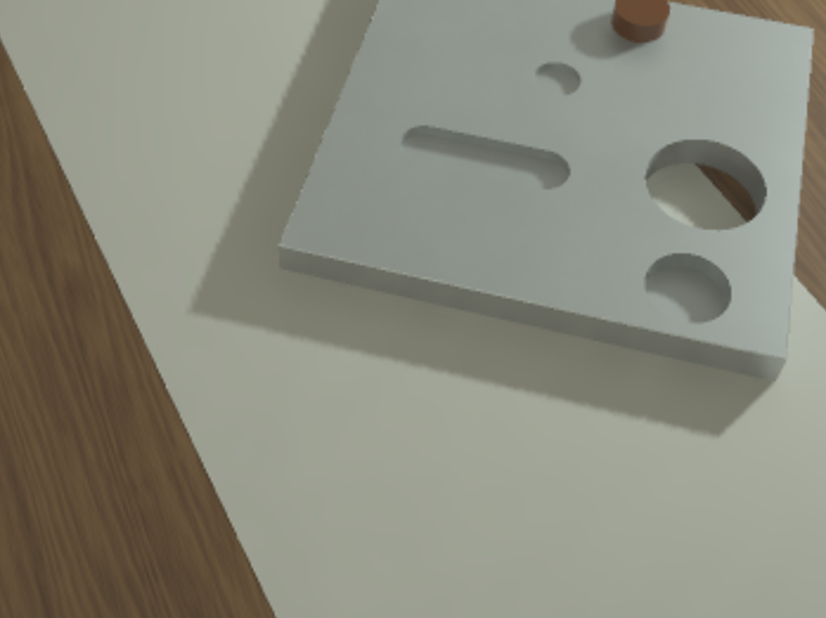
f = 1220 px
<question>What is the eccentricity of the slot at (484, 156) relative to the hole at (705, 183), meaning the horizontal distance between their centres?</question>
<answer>3 in</answer>
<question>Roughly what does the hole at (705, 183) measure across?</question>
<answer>2 in</answer>
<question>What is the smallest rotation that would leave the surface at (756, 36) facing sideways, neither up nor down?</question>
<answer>90 degrees</answer>
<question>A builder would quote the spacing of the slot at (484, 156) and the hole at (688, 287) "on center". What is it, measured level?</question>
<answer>4 in</answer>
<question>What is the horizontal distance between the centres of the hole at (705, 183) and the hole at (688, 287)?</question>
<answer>2 in</answer>
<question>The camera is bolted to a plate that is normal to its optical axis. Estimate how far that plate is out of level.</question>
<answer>35 degrees</answer>
